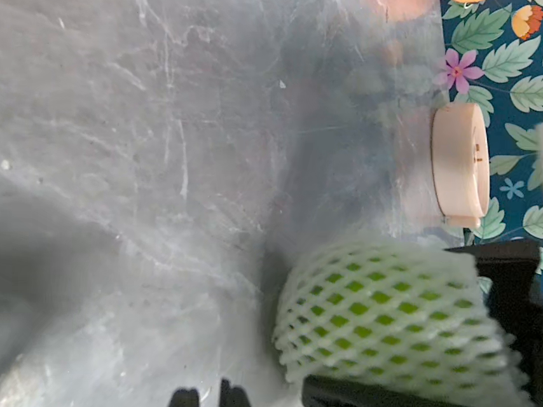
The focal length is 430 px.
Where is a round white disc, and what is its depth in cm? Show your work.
Pixel: (457, 167)
Endpoints: (455, 101), (464, 228)
Size in the image = sqrt((464 - 455)**2 + (228 - 101)**2) = 127 px
Actual size ~ 14.4 cm
Distance = focal length * actual size / size in the image = 430 * 14.4 / 127 = 48.8 cm
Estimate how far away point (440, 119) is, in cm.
49.4
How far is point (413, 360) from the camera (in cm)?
14.6
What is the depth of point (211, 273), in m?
0.168
